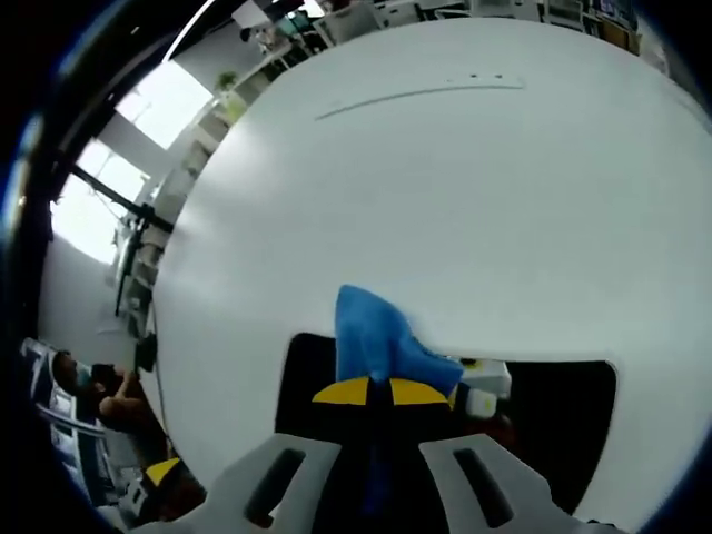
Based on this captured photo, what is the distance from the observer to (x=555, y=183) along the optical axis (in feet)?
0.421

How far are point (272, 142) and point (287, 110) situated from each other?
0.399 feet

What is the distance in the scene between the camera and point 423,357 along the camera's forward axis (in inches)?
4.37

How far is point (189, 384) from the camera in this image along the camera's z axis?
22.2cm

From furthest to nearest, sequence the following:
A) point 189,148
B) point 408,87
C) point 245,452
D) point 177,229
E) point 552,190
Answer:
point 189,148 → point 177,229 → point 408,87 → point 245,452 → point 552,190

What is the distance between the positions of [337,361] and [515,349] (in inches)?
4.04

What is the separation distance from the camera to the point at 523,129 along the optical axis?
0.154 meters

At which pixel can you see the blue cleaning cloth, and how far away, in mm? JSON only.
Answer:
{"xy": [373, 339], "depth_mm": 117}

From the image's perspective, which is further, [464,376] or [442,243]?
[442,243]

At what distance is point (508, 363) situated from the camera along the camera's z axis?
4.15 inches

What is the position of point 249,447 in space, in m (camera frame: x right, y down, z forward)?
(-0.114, 0.168, 0.156)

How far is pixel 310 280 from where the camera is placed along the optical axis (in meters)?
0.188

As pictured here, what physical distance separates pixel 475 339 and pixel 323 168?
22.2 cm

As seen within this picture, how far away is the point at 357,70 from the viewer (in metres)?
0.338

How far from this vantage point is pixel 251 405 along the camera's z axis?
170 millimetres

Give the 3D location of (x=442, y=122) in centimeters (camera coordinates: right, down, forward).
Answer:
(7.3, -15.0, 19.3)

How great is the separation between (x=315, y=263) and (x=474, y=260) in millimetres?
124

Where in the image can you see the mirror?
[562, 412]

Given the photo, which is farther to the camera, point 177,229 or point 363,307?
point 177,229
